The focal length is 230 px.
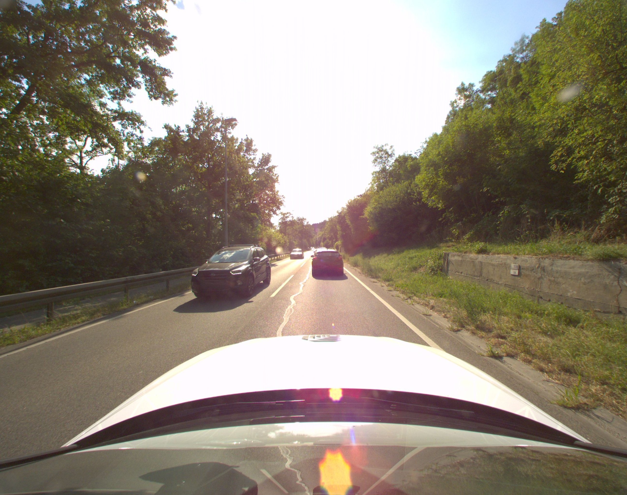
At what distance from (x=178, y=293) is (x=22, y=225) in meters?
5.37

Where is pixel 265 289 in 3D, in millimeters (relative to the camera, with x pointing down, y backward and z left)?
(1620, -8774, 1960)

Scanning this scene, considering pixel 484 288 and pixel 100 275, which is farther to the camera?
pixel 100 275

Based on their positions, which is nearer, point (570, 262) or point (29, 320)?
point (570, 262)

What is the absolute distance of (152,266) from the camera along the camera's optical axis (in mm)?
13227

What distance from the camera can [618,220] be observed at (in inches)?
249

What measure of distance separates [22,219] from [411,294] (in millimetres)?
12456

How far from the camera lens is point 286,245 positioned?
210 ft

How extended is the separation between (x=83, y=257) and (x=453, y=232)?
56.6 ft

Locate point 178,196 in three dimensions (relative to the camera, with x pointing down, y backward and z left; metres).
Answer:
(-4.04, -19.42, 11.56)

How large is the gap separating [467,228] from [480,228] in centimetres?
133

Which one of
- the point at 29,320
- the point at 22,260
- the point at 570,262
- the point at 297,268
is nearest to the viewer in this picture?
the point at 570,262

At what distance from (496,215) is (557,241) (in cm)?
229

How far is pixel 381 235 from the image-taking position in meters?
26.0

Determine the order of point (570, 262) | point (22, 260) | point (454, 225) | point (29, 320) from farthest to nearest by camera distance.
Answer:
point (454, 225), point (22, 260), point (29, 320), point (570, 262)

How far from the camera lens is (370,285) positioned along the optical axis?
30.6 ft

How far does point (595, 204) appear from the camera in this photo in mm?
5858

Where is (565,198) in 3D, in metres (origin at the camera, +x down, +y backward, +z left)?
(-1.59, -8.00, -8.44)

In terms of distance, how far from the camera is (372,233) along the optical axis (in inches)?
1027

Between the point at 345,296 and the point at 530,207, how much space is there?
7636 mm

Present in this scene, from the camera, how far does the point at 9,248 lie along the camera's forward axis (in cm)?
702

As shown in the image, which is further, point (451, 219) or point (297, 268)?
point (297, 268)

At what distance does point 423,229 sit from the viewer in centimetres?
1780
